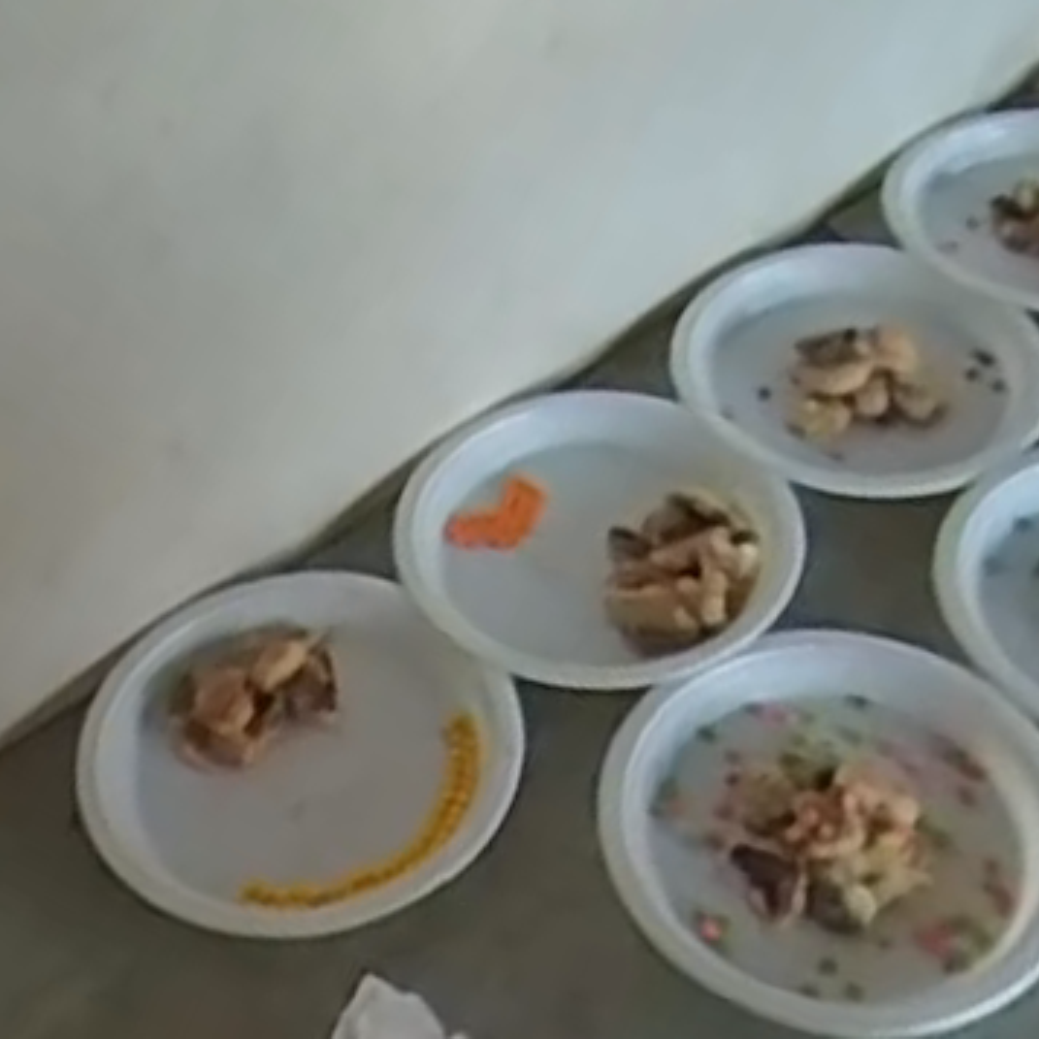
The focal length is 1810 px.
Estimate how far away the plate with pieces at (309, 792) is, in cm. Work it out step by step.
Edges: (75, 753), (523, 753)
Actual size ≈ 21.4 cm
Apparent size = 523 − 75 = 448 px
Distance = focal length × actual size / apparent size = 1810 × 21.4 / 448 = 86.5 cm
